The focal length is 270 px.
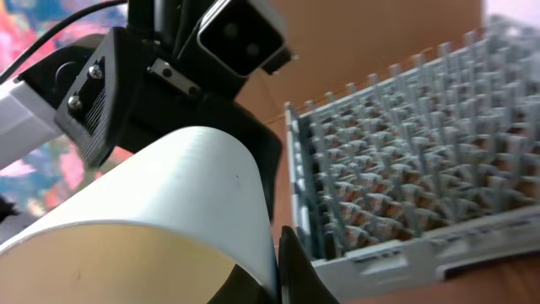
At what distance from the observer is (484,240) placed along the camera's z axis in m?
0.318

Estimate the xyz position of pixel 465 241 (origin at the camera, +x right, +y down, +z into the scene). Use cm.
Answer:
(23.6, 10.9, 32.3)

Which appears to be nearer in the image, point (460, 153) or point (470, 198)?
point (470, 198)

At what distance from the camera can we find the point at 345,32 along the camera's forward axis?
73.8cm

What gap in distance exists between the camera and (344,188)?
1.763 feet

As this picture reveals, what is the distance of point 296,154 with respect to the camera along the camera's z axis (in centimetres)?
57.2

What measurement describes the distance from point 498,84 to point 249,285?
2.194 feet

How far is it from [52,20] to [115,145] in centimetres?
83.1

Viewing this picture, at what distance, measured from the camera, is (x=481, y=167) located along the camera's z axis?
0.435 metres

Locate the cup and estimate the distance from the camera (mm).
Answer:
(169, 194), 76 mm

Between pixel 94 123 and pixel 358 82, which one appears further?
pixel 358 82

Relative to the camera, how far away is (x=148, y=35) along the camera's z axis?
21.9cm

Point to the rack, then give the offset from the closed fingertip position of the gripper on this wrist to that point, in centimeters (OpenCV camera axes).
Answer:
(405,169), offset (25.3, -0.1, 40.6)

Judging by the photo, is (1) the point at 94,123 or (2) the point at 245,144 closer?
(1) the point at 94,123

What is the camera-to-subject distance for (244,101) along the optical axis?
2.798ft

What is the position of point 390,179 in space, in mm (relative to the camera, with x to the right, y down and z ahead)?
(226, 53, 503)

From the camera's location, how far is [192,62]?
174mm

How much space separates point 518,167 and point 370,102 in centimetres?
34.3

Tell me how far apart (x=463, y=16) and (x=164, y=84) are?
858 millimetres
